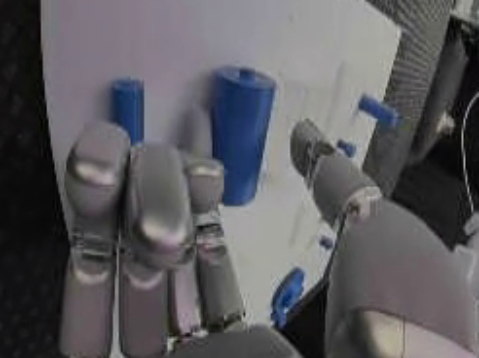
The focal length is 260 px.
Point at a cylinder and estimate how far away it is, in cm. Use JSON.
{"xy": [244, 98], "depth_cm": 12.2}
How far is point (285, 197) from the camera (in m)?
0.24
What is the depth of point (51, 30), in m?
0.08
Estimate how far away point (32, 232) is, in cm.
10.3
